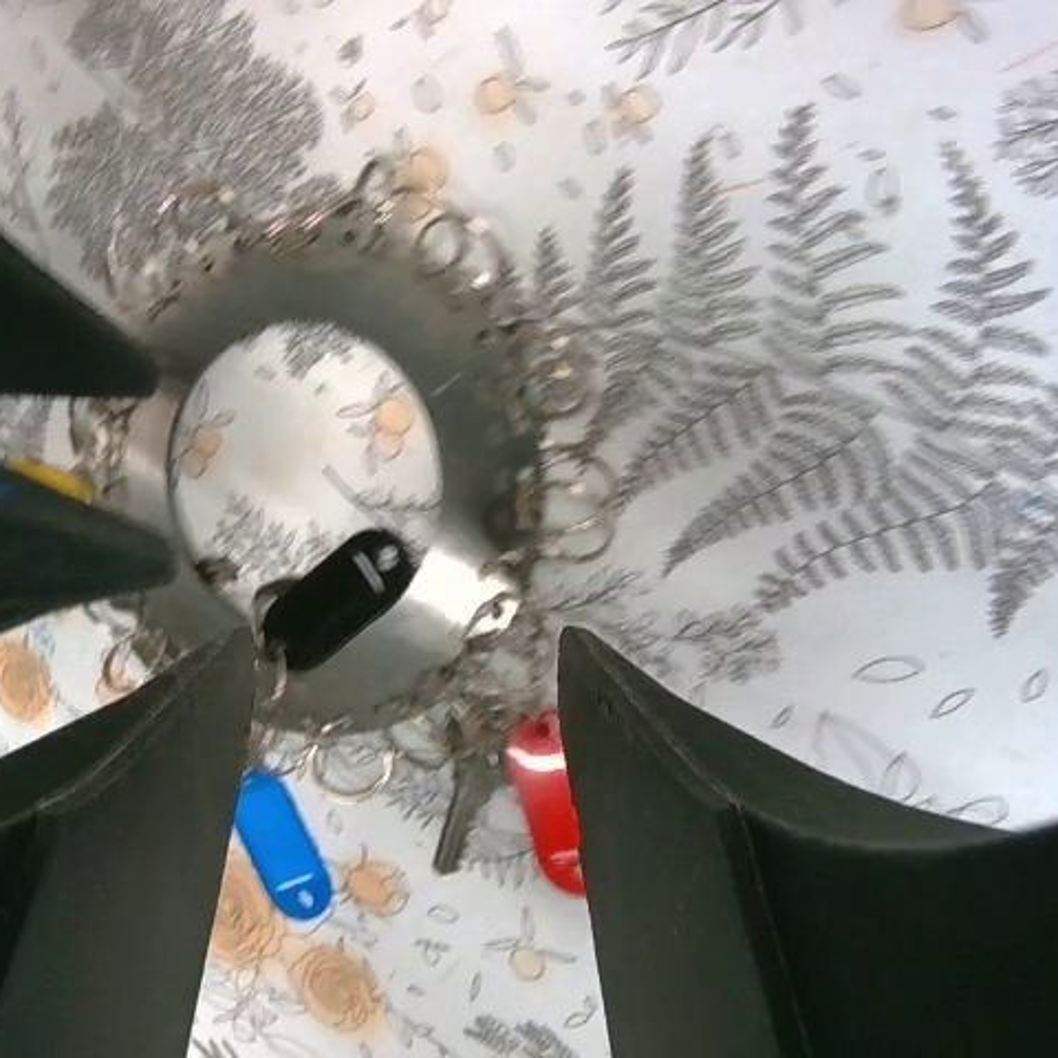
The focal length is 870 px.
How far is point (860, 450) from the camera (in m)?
0.181
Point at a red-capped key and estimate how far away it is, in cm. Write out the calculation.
Position in the image: (534, 759)
Opposite edges: (528, 720), (559, 887)
Size in pixels = √((559 - 528)² + (887 - 720)²) = 170 px
True size ≈ 4.3 cm
Distance = focal length · true size / size in pixels = 870 · 4.3 / 170 = 22.0 cm
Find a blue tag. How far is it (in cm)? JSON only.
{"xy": [270, 825], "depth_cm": 25.6}
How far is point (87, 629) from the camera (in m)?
0.281
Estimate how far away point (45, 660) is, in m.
0.291
